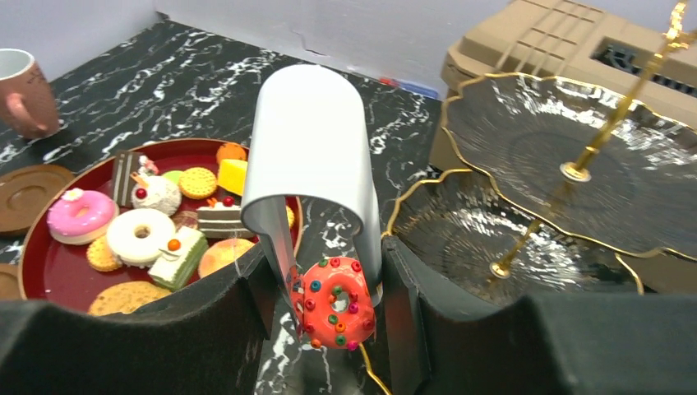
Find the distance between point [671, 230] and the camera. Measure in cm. About 17.6 centimeters from the camera.
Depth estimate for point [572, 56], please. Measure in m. I'd estimate 0.371 meters.
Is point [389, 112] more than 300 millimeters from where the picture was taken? Yes.
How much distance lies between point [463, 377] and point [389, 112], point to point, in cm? Best guess: 62.0 centimeters.
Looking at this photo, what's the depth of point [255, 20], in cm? I'd say 74.7 centimeters.
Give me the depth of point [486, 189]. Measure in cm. Point [486, 189] sits about 34.1 centimeters away.
